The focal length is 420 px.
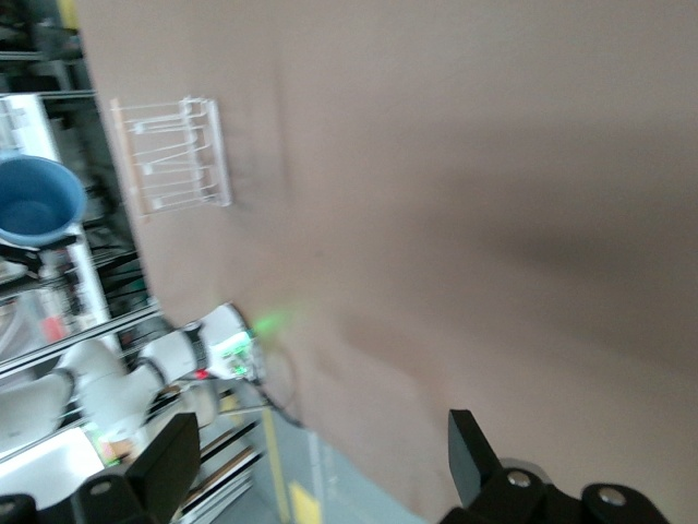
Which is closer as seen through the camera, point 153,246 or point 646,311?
point 646,311

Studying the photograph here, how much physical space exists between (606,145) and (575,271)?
13.9 centimetres

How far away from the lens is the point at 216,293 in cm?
123.7

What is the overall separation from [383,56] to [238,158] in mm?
455

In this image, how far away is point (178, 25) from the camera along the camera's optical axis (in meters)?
0.916

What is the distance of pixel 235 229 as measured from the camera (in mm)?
1030

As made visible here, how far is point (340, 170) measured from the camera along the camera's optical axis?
2.281 ft

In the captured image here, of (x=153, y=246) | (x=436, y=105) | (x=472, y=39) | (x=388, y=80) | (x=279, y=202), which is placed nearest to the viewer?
(x=472, y=39)

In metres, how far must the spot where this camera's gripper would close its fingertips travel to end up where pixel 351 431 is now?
0.840

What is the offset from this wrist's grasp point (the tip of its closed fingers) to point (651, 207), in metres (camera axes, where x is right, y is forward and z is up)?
(0.299, 0.238, 0.113)

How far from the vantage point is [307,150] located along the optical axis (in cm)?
74.1

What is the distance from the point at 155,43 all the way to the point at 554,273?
3.421 feet

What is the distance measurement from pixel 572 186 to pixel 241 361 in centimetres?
93.6

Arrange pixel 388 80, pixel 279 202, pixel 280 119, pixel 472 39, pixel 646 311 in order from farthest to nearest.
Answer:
pixel 279 202
pixel 280 119
pixel 388 80
pixel 472 39
pixel 646 311

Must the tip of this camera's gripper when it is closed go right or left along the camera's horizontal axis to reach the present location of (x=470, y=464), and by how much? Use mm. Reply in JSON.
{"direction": "right", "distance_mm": 44}

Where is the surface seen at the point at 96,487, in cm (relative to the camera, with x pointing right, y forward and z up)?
(-6.3, 10.3, -5.5)

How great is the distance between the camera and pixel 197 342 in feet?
3.546

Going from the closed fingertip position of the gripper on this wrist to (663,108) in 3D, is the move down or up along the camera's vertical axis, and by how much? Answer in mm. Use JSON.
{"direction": "up", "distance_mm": 198}

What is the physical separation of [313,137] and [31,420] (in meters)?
0.717

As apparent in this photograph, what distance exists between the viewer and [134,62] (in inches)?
44.88

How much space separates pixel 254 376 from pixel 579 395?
87.6 centimetres

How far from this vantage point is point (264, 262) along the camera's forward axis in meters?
0.976

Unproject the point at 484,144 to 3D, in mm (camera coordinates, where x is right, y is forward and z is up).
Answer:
(159, 502, 142)

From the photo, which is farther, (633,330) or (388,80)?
(388,80)

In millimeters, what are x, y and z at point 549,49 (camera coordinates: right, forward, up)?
(198, 421, 215)

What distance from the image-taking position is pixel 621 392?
1.574ft

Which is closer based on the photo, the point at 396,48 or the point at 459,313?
the point at 396,48
